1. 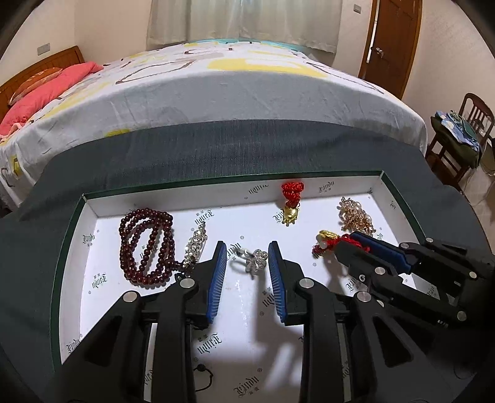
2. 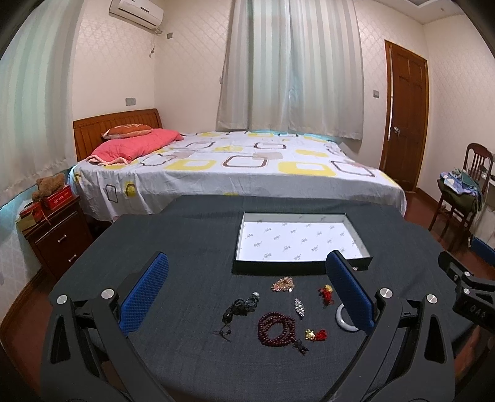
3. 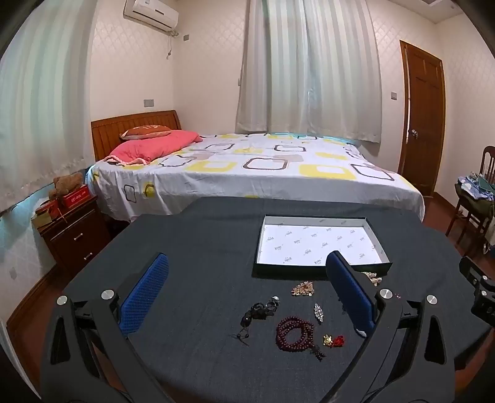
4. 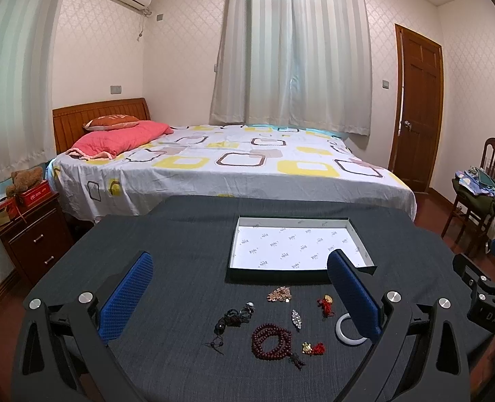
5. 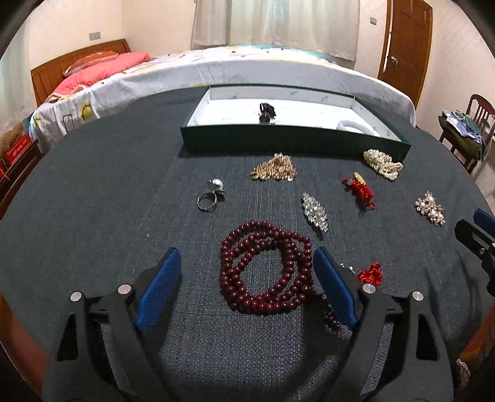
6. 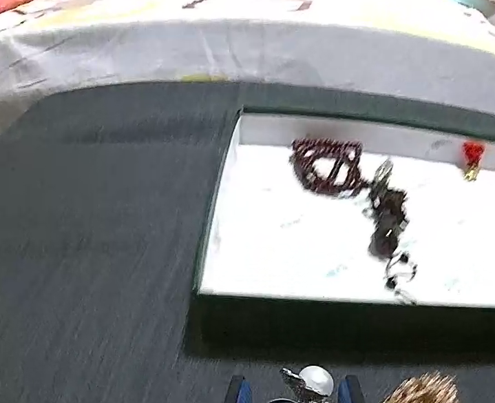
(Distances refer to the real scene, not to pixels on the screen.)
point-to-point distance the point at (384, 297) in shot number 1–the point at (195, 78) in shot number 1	37.9 centimeters
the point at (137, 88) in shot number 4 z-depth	187.4 centimeters
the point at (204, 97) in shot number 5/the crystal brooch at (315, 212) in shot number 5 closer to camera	The crystal brooch at (315, 212) in shot number 5
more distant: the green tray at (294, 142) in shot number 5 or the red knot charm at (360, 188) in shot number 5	The green tray
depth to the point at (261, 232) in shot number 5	13.9 centimeters
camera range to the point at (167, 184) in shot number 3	88.0 centimeters
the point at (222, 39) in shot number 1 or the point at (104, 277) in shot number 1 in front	The point at (104, 277) in shot number 1
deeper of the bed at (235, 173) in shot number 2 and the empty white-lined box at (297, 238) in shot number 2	The bed
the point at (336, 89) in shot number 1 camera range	30.3 centimeters
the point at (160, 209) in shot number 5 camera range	15.9 centimeters
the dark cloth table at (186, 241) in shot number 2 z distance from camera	48.5 centimeters
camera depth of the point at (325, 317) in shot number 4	32.2 centimeters
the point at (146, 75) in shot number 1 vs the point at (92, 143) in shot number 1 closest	The point at (92, 143) in shot number 1
